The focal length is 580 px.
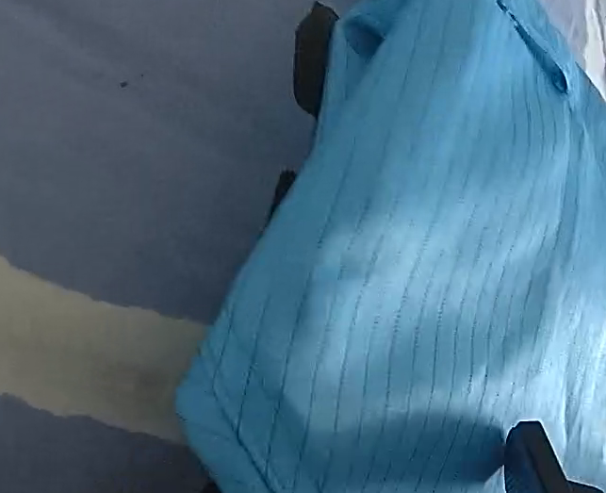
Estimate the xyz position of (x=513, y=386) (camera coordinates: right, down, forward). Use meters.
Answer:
(0.047, 0.032, 0.124)

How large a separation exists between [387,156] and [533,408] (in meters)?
0.071

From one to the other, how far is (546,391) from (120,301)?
0.102 m

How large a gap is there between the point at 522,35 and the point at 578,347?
8.7cm

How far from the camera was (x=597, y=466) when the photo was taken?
14.8 centimetres

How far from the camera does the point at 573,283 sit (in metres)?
0.146

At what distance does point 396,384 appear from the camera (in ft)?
0.347

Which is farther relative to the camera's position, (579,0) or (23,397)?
(579,0)

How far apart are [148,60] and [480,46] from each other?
0.074 m

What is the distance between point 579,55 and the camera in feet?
0.909

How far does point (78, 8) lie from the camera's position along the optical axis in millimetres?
105

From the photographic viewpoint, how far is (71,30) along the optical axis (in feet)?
0.342

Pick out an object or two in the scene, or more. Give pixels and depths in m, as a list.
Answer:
- blue garment (477, 295): 0.120 m

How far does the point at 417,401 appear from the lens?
10.8 cm

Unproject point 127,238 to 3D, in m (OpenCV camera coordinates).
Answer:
(-0.033, -0.002, 0.108)

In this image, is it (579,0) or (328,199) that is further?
(579,0)

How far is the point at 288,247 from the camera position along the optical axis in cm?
10.1

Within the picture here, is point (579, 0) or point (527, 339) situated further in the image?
point (579, 0)
